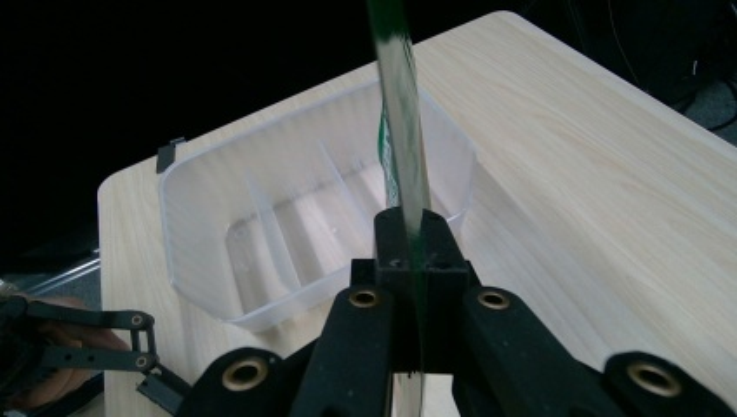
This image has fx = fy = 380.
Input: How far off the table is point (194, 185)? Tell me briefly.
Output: Measured up from the table, point (194, 185) is at 6.9 cm.
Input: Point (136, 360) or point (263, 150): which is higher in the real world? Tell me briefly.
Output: Of point (136, 360) and point (263, 150), point (136, 360) is higher.
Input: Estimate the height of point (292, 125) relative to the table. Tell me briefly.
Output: Point (292, 125) is 8.3 cm above the table.
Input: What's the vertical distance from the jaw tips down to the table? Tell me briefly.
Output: The tool tip's height over the table is 20.9 cm.
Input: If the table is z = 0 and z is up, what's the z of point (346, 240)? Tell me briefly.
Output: Measured up from the table, point (346, 240) is at 0.0 cm.
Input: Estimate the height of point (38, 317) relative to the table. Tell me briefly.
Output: Measured up from the table, point (38, 317) is at 13.9 cm.
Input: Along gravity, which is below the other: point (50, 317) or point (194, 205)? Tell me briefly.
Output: The one that's lower is point (194, 205).
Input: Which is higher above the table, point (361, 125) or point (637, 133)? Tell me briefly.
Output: The one that's higher is point (361, 125).
